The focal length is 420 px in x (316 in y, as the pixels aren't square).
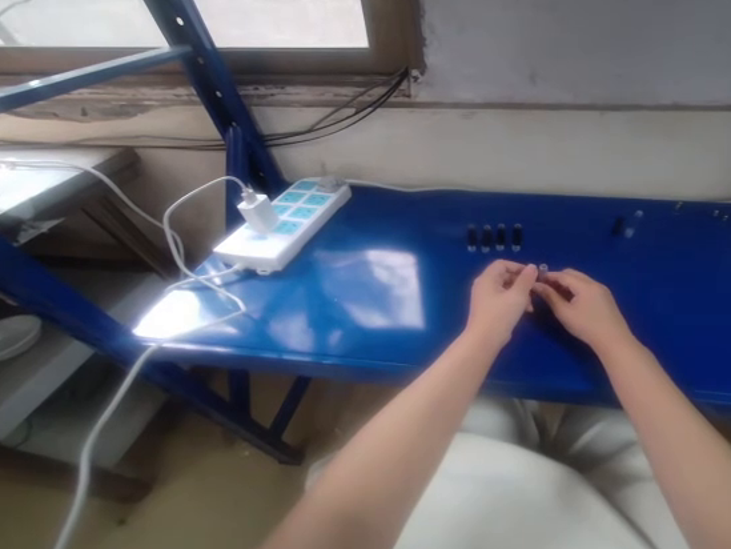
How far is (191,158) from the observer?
783mm

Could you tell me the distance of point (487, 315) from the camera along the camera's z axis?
38.6cm

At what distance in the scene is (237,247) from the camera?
1.905 feet

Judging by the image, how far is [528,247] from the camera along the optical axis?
1.937 feet

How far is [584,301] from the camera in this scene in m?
0.382

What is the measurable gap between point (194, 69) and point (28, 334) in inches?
25.42

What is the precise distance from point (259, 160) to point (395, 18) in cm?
36.0

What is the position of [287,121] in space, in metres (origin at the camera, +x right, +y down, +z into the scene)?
(-0.117, -0.311, 0.641)

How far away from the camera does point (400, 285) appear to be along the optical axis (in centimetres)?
180.9

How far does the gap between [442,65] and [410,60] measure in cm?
4.4

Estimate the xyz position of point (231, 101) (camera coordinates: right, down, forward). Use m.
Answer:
(-0.193, -0.338, 0.627)

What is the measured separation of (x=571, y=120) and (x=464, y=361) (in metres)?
0.452

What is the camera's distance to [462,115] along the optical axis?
0.546 metres

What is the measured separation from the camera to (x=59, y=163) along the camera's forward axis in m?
0.782

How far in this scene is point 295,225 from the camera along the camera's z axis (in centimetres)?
60.8

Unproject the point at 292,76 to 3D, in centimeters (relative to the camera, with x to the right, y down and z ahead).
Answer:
(-10.6, -38.9, 60.5)
